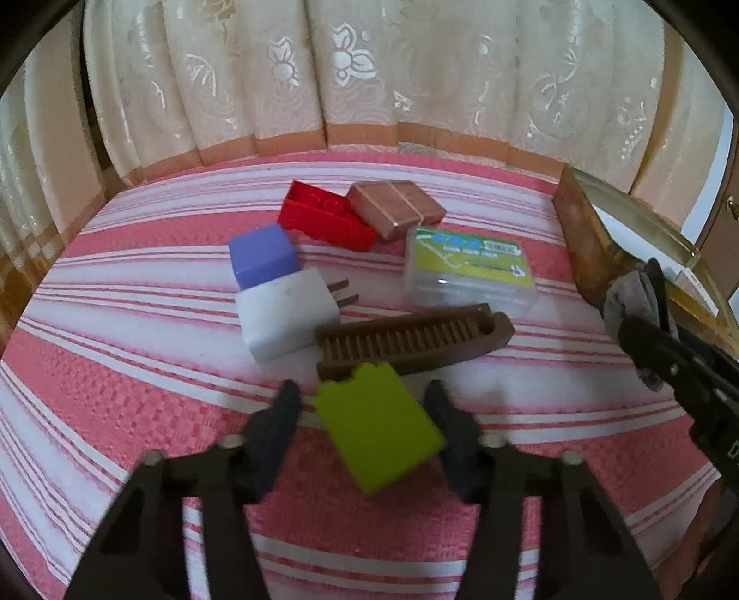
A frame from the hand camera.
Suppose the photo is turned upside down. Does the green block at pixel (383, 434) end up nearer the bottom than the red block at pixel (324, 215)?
no
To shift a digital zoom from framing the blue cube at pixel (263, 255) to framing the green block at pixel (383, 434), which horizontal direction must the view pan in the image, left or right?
right
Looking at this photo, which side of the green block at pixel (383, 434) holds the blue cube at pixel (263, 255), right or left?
left
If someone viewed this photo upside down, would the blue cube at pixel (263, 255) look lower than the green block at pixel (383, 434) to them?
yes
